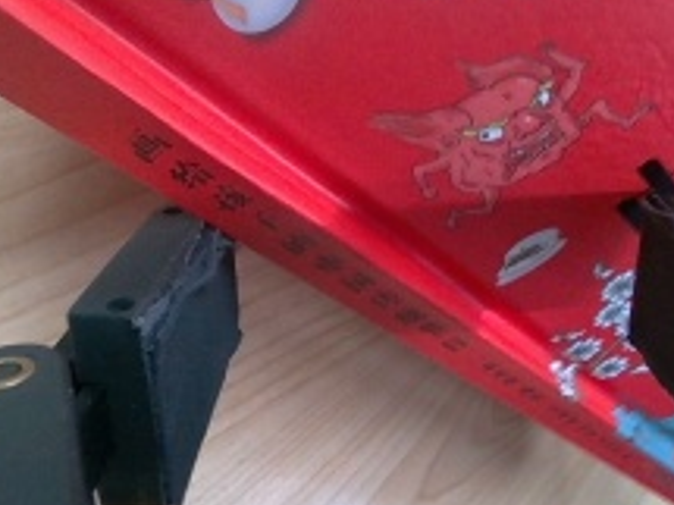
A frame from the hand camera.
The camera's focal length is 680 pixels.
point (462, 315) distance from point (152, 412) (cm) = 6.8
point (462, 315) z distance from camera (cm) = 12.7
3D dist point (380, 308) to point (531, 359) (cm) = 3.6
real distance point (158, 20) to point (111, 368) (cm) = 4.2
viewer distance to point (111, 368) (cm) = 7.3
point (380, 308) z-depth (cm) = 12.6
